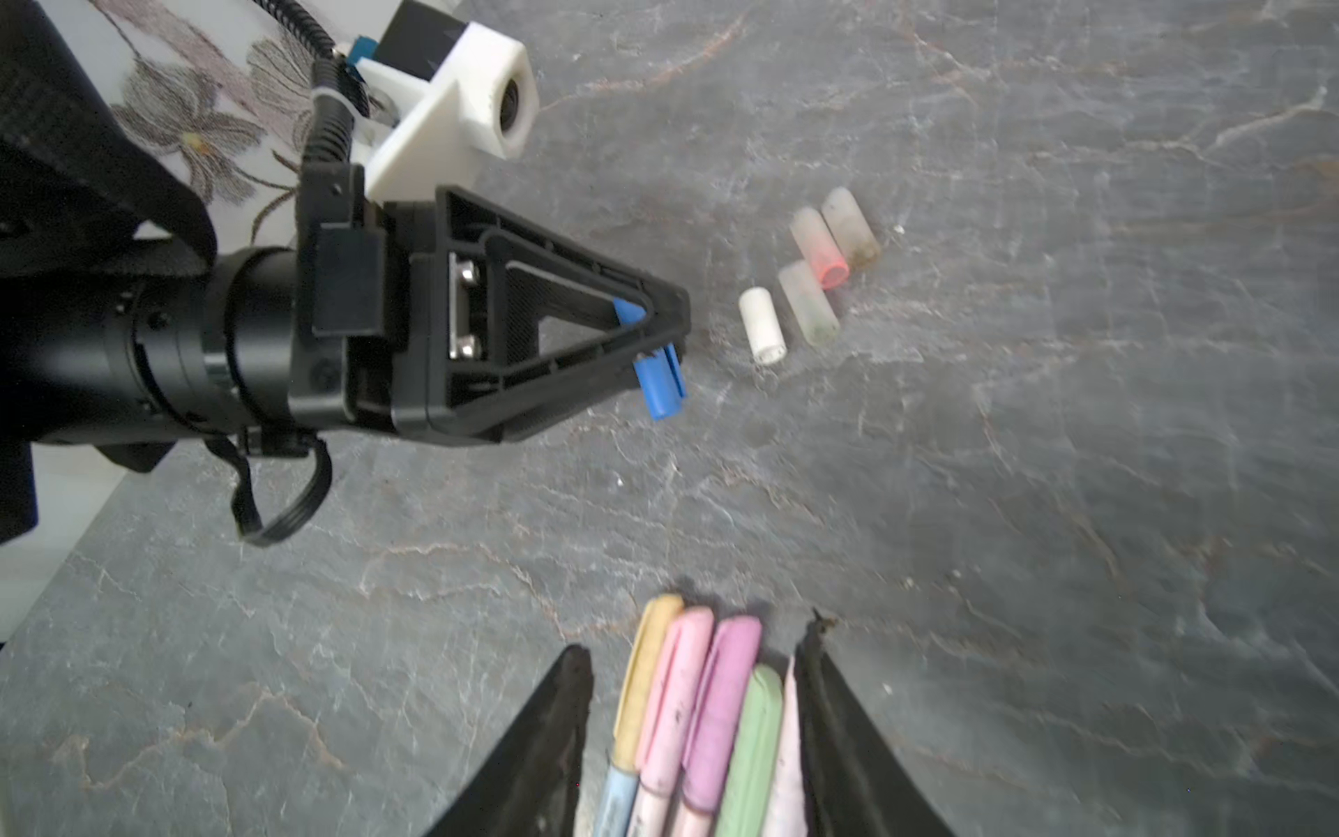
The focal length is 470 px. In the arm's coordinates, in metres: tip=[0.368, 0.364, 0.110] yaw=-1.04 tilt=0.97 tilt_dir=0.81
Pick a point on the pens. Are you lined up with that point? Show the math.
Pens: at (716, 688)
Going straight down, the gripper lands at: (775, 667)
Gap right in the picture: about -0.022 m
Gap up in the picture: about -0.007 m
Picture right, in the arm's axes = (cos(yaw), sin(yaw)) = (cos(-1.04), sin(-1.04)) = (0.506, -0.862)
Picture up, in the arm's axes = (-sin(yaw), cos(yaw)) = (0.862, 0.506)
Move = gap right * picture right + gap up * picture up = -0.022 * (0.506, -0.862) + (-0.007) * (0.862, 0.506) = (-0.017, 0.015) m
Target = tip + move = (0.368, 0.364) + (-0.017, 0.015) = (0.351, 0.379) m
Length of the move = sqrt((-0.017)^2 + 0.015^2) = 0.023 m
Lined up (within 0.02 m)? 0.023 >= 0.02, so no
